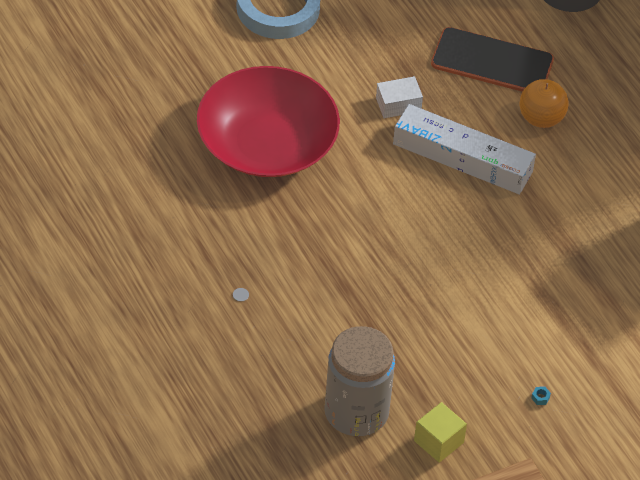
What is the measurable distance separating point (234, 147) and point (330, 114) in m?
0.13

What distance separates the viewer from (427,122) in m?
3.50

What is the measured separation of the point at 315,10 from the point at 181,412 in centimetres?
63.4

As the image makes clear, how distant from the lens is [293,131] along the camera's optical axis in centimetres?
352.7

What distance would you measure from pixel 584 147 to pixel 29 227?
70.4 centimetres

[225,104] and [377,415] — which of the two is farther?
[225,104]

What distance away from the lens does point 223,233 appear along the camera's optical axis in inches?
134.95

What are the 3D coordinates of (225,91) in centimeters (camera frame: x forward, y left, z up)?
(352.9, 11.9, 18.6)

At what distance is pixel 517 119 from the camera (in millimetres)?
3561

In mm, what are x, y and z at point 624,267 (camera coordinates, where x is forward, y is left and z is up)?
(3424, -371, -34)

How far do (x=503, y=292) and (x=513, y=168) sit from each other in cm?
16.9

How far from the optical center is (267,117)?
3.54 metres

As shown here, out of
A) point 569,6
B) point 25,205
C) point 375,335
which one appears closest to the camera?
point 375,335

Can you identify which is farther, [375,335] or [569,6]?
[569,6]

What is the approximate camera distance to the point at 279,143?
3514mm

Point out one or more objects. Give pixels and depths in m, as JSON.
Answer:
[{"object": "nut", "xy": [543, 392], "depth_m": 3.299}, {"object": "block", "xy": [398, 96], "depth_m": 3.538}]

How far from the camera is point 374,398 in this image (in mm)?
3193

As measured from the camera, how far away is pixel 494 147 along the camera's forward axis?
11.430 ft
